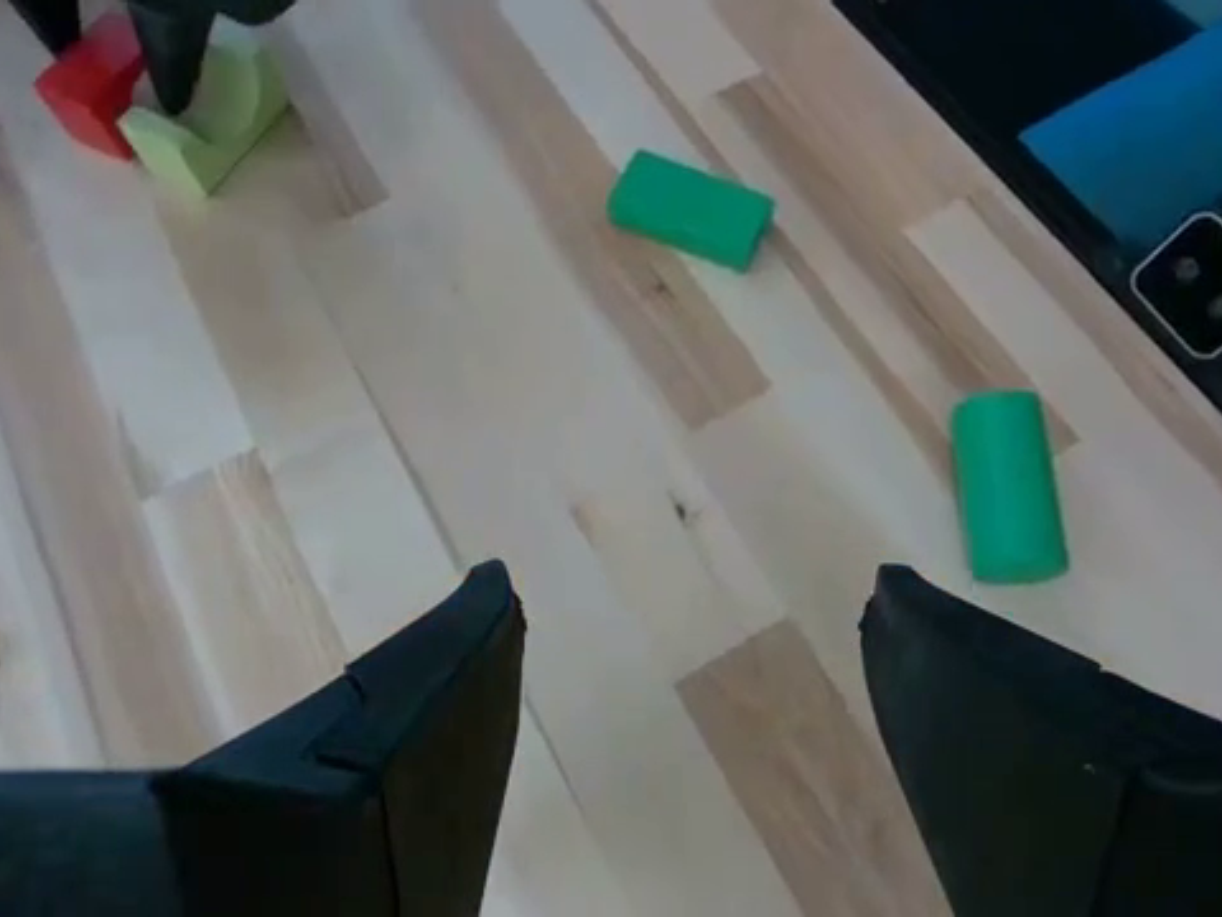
Q1. The gripper is over the green cylinder at column 999, row 431 and must go to the green rectangular block at column 688, row 207. Which way across the image should it move, right or left? Return JSON.
A1. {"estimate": "left"}

Q2. Suppose the frame were flipped horizontally; would the green cylinder at column 999, row 431 then be rightward of the green rectangular block at column 688, row 207? Return JSON.
A2. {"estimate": "no"}

Q3. Suppose the wrist-camera picture is spun 180 degrees. Of the green rectangular block at column 688, row 207 or the green cylinder at column 999, row 431, which ends up closer to the image's bottom? Return JSON.
A3. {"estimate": "the green rectangular block"}

